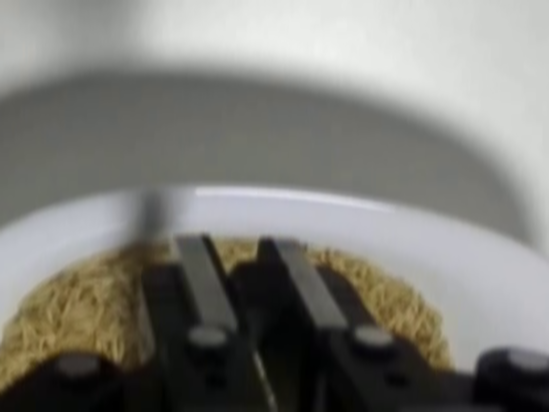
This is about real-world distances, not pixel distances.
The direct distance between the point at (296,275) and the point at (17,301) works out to 117 mm.
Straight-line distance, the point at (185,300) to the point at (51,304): 115 mm.
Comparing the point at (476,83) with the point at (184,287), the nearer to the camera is the point at (184,287).
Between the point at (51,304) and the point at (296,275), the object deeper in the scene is the point at (51,304).
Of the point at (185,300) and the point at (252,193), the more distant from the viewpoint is the point at (252,193).
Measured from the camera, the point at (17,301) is 244 mm away.
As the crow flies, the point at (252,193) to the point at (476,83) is 76 mm.
